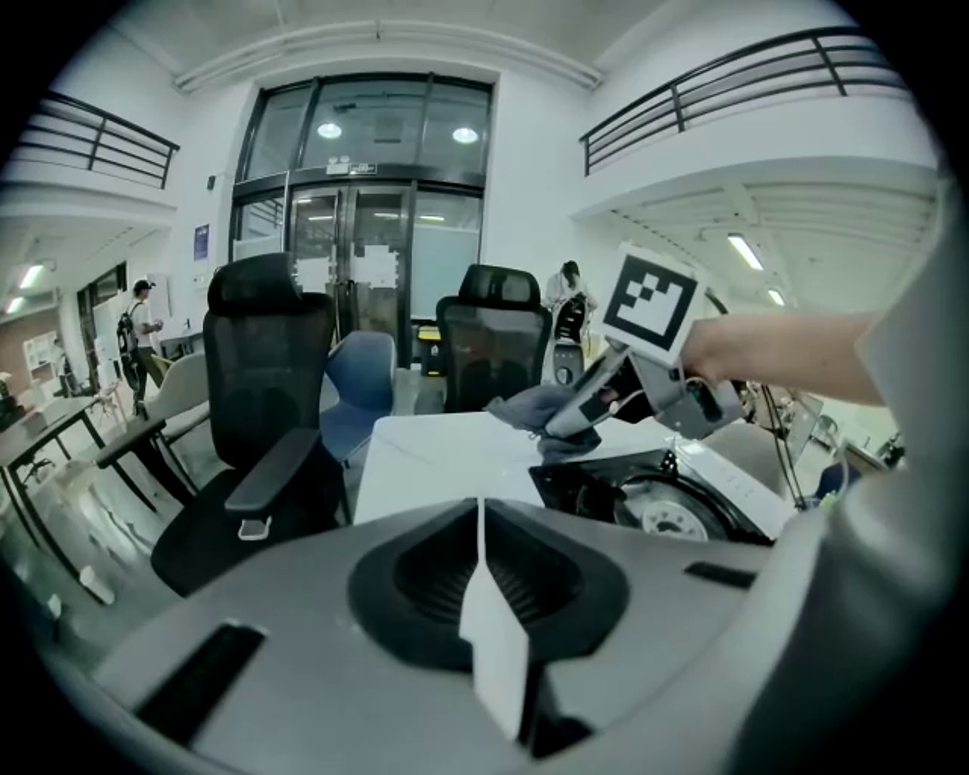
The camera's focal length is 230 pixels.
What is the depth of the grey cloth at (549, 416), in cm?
25.0
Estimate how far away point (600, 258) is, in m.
2.902
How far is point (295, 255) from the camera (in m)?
2.198
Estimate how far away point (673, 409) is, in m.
0.147
